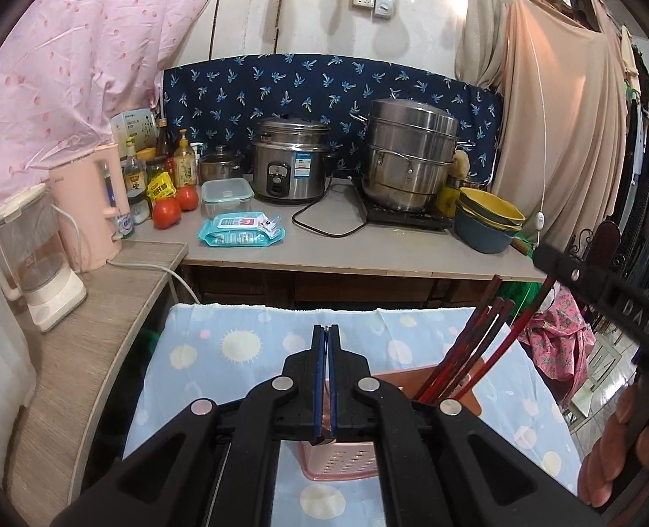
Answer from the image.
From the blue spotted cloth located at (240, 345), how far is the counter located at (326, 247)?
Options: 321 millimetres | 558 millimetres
321 millimetres
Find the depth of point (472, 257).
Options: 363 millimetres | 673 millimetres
673 millimetres
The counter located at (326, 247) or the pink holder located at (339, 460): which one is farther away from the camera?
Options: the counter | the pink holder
the counter
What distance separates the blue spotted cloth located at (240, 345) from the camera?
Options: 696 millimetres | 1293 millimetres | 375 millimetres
375 millimetres
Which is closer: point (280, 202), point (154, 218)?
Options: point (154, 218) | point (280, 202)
point (154, 218)
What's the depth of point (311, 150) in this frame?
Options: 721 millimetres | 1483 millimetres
721 millimetres
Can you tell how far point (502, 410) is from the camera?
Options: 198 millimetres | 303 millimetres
303 millimetres
